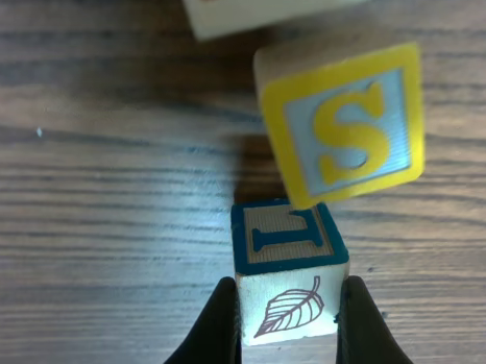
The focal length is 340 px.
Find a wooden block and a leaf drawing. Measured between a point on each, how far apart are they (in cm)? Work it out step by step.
Wooden block: pixel (290, 252), depth ≈ 8.5 cm
Leaf drawing: pixel (295, 307), depth ≈ 8.5 cm
Offset across the image ≈ 1.4 cm
Depth offset = 8.5 - 8.5 = 0.0 cm
Straight-line distance = √(offset across the image² + depth offset²) = √(1.4² + 0.0²) = 1.4 cm
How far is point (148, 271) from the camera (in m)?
0.122
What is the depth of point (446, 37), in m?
0.088
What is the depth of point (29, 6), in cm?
7.6
